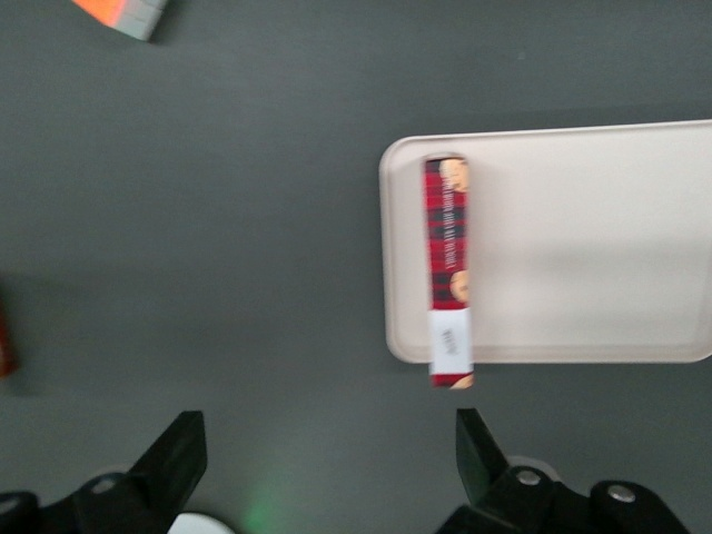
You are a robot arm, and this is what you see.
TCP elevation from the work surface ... 0.332 metres
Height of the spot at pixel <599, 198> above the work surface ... 0.000 metres
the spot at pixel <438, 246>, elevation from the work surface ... 0.052 metres
